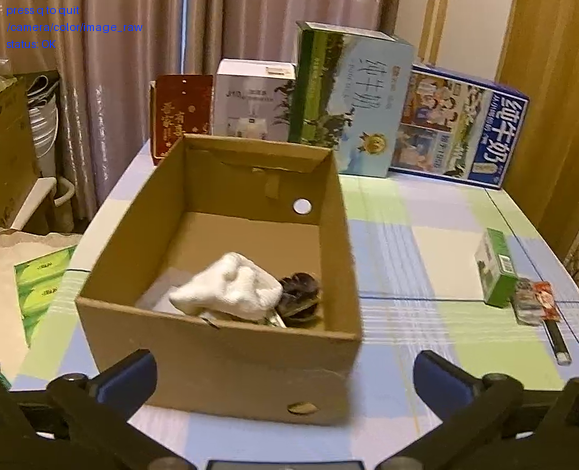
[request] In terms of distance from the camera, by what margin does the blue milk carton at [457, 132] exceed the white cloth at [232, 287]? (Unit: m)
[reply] 0.385 m
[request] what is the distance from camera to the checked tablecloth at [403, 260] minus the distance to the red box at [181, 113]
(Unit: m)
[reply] -0.109 m
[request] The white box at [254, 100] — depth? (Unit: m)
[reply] 0.664 m
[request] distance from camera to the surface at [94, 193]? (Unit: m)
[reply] 1.728 m
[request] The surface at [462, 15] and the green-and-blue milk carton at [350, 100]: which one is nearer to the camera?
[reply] the green-and-blue milk carton at [350, 100]
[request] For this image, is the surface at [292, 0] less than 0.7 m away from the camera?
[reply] no
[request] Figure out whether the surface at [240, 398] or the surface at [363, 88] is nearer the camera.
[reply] the surface at [240, 398]
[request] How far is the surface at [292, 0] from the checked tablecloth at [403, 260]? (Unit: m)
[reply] 1.222 m
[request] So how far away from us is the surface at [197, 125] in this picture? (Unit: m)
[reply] 0.694 m
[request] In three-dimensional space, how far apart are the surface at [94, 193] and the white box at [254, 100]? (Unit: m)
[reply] 1.368 m
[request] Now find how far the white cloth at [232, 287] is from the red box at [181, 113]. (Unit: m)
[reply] 0.434 m
